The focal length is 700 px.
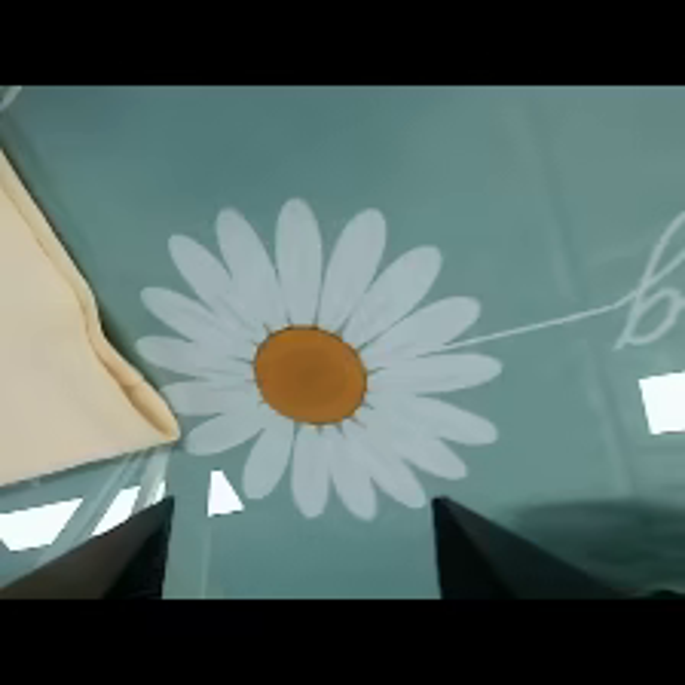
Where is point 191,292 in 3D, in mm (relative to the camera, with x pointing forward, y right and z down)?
(245, -37, -31)

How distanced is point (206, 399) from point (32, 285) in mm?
76

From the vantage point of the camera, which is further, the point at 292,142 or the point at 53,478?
the point at 53,478

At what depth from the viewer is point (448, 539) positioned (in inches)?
7.16

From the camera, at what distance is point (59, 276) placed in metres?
0.254

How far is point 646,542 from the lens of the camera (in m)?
0.270

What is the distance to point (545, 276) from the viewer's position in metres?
0.216

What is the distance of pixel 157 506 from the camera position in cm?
18.4

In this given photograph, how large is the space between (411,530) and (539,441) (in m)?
0.067

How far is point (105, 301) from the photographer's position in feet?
0.837

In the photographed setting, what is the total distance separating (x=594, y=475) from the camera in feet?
0.843

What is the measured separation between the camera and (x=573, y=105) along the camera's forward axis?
0.629 ft

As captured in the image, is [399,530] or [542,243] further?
[399,530]

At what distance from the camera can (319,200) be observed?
0.218 m

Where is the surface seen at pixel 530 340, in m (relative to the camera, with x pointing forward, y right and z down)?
(0.229, 0.076, -0.013)

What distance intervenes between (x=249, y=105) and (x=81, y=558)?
0.137 meters

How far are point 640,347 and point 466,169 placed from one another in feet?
0.268

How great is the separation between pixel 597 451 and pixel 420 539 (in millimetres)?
81

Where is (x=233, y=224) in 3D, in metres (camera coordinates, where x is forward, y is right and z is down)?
(0.229, -0.021, -0.051)

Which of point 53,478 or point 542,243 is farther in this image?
point 53,478

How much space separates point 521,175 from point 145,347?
0.470ft
